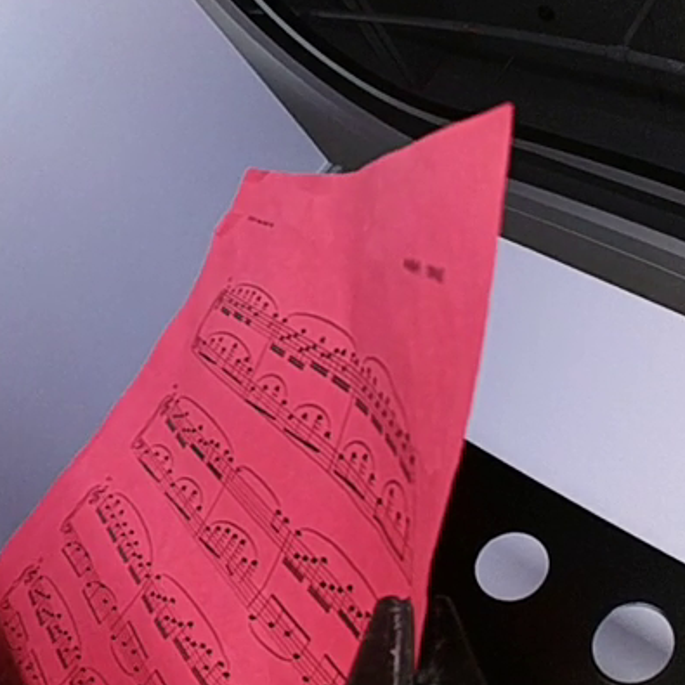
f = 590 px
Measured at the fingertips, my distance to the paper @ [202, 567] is 10 cm.
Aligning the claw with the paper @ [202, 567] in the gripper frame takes 6 cm to the left and 5 cm down.
